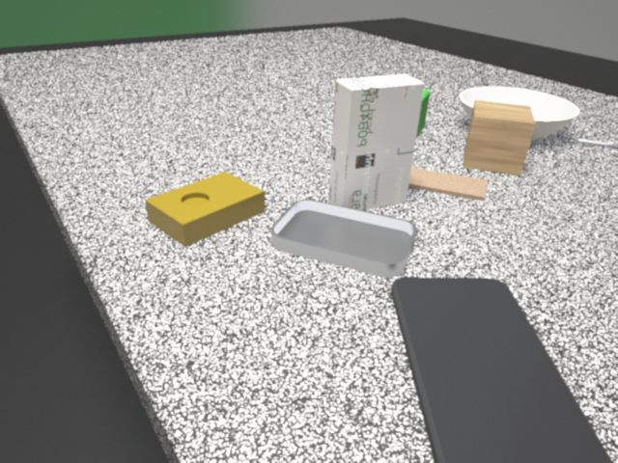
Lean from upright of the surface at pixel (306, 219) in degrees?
approx. 90 deg

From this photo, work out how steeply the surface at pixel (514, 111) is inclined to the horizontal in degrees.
approx. 0 deg

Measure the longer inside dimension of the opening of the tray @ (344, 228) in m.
approx. 0.086 meters

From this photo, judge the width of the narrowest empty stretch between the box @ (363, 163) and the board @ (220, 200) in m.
approx. 0.052 meters

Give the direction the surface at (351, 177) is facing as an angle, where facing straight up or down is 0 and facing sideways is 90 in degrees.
approx. 90 deg

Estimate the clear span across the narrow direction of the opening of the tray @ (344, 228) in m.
approx. 0.054 meters

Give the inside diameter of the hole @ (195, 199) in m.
approx. 0.020 meters

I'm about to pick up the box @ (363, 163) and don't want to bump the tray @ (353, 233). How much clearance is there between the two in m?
approx. 0.004 meters

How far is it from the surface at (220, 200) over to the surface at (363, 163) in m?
approx. 0.104 meters

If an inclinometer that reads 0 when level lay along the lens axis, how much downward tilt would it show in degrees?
approx. 32 deg

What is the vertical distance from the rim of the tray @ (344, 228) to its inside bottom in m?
approx. 0.008 meters

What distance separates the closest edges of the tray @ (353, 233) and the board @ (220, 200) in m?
approx. 0.021 meters

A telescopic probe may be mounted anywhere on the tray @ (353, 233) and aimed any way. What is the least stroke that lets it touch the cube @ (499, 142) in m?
approx. 0.136 meters

